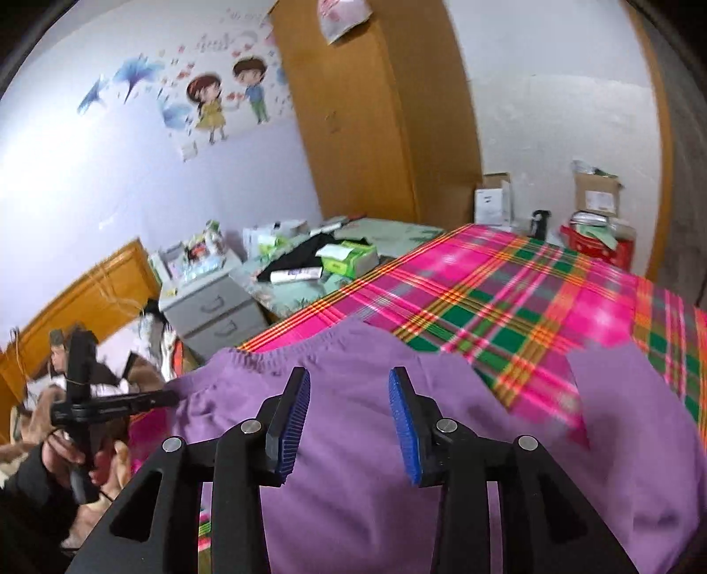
Depth estimate for the purple garment seen at (353,464), please. (Unit: cm) A rough figure will do. Number only.
19
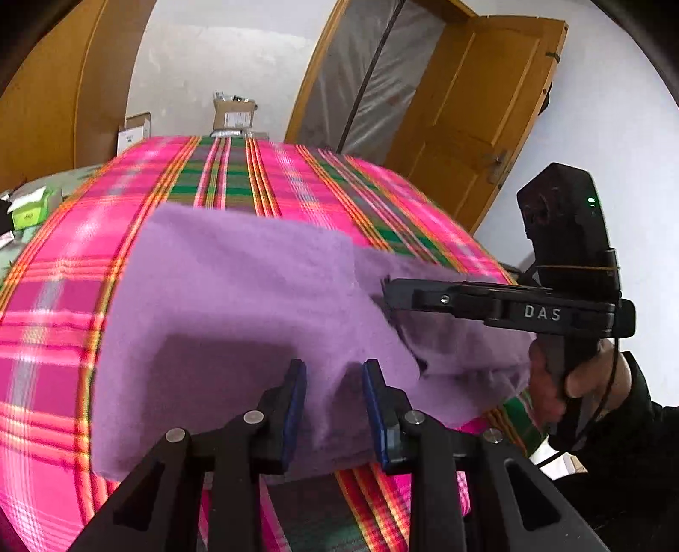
Depth estimate for the wooden door seen at (479,126), please. (Unit: cm) A rough figure will do. Number only.
104
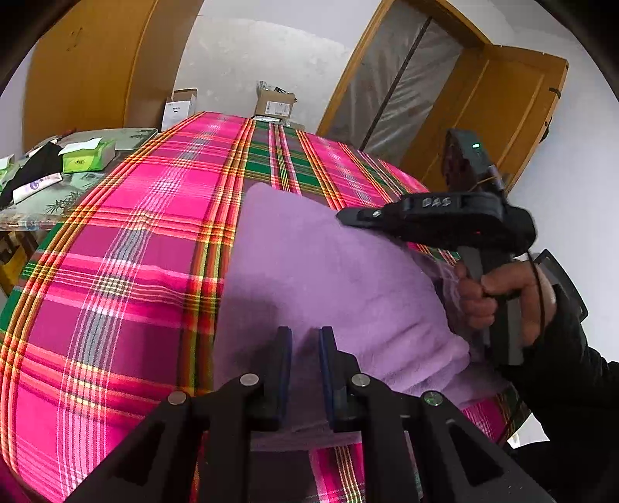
Depth estimate for point (202,319), please. (Unit: cm) A rough figure will do. Number only.
13
